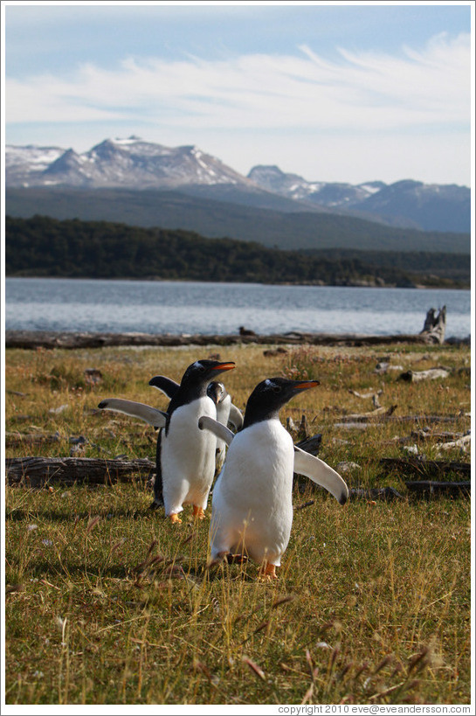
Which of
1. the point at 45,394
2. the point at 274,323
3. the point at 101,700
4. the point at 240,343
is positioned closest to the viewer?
the point at 101,700

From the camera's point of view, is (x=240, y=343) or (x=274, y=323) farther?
(x=274, y=323)

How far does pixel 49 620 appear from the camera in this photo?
4957mm

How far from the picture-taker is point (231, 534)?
6.12m

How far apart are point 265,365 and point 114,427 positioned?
1067 cm

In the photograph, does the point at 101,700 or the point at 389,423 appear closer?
the point at 101,700

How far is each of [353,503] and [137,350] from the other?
22.2m

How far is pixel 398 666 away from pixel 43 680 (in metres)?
2.21

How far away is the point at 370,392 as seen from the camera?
681 inches

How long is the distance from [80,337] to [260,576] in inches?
1043

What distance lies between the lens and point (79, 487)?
8.71 meters

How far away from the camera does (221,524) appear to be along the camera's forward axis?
6.13 m

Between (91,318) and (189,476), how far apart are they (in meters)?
53.5

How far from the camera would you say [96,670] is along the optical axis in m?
4.36

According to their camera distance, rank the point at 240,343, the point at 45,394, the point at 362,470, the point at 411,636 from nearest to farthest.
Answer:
the point at 411,636, the point at 362,470, the point at 45,394, the point at 240,343

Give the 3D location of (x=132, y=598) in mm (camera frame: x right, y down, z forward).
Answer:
(-785, 1785, 5371)

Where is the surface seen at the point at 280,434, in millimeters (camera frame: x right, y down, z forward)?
(359, 645, 6062)

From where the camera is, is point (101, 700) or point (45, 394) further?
point (45, 394)

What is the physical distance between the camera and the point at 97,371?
18.5 m

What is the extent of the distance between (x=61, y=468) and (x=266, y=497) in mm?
3675

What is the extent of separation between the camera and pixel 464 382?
1811 cm

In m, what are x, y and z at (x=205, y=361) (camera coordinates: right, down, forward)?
(-0.33, 0.04, 7.37)

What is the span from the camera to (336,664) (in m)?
4.62
